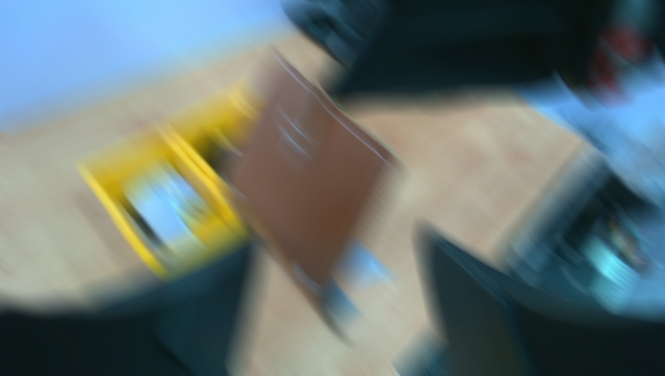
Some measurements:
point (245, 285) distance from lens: 13.4 centimetres
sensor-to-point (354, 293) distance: 46.2 centimetres
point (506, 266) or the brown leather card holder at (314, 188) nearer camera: the brown leather card holder at (314, 188)
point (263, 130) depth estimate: 16.6 centimetres
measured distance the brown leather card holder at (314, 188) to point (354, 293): 35.2 centimetres
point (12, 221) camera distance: 46.6 centimetres
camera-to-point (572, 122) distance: 78.2 centimetres
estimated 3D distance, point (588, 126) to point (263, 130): 87.8 centimetres
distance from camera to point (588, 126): 77.8 centimetres
